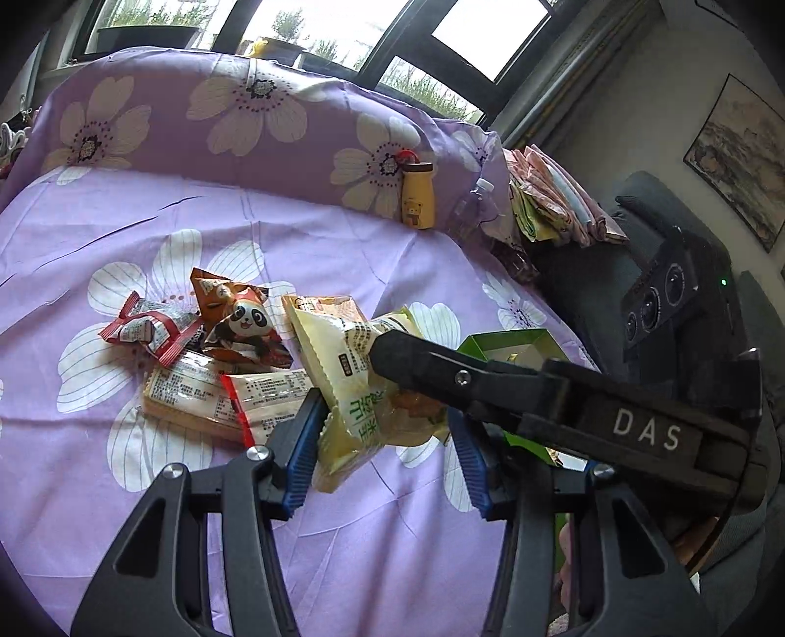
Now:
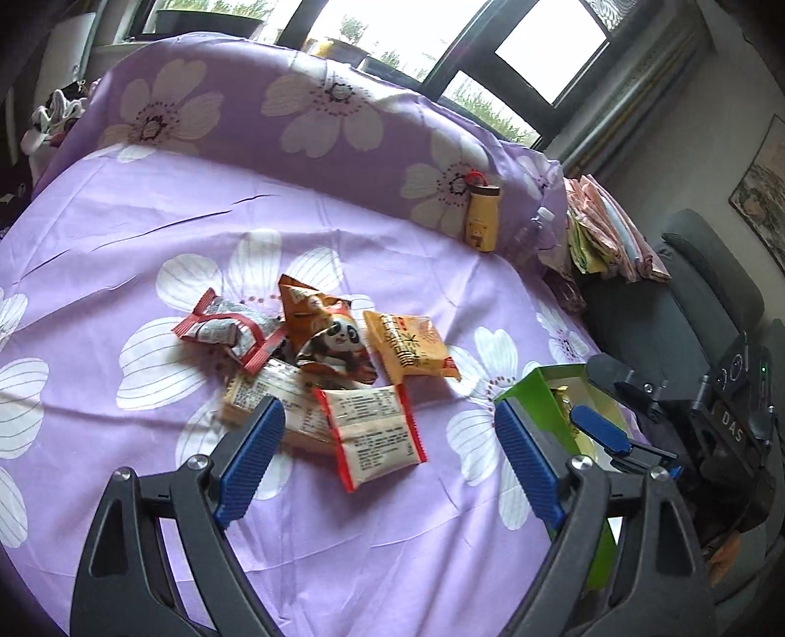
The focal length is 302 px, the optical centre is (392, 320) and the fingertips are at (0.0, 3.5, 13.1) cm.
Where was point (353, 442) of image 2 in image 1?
[261, 426]
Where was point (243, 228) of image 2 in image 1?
[166, 231]
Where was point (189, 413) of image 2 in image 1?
[116, 411]
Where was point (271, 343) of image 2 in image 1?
[185, 336]
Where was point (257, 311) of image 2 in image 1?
[174, 307]
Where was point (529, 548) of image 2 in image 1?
[489, 530]
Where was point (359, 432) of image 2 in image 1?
[267, 415]
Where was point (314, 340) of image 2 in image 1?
[219, 327]
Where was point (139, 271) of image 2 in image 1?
[72, 284]
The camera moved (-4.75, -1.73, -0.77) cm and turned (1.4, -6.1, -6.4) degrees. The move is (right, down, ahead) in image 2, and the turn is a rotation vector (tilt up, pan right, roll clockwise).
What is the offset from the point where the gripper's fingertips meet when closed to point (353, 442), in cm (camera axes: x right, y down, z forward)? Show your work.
In image 1: (261, 426)
Lens distortion: too large to triangulate
Depth ≈ 18.7 cm
Right of the camera ≈ -2.6 cm
Down from the camera ≈ 8.1 cm
From the fingertips = (right, down, depth) − fingertips = (-2.6, 8.1, 18.7) − (0.0, 3.5, 13.1) = (-2.6, 4.6, 5.6) cm
Would the fingertips close on that exact spot? no
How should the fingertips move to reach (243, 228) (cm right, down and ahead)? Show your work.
In image 1: (166, 231)
Lens distortion: too large to triangulate
Depth ≈ 28.6 cm
Right of the camera ≈ -16.1 cm
Down from the camera ≈ -10.0 cm
From the fingertips = (right, down, depth) − fingertips = (-16.1, -10.0, 28.6) − (0.0, 3.5, 13.1) = (-16.1, -13.5, 15.5) cm
Would the fingertips close on that exact spot? no
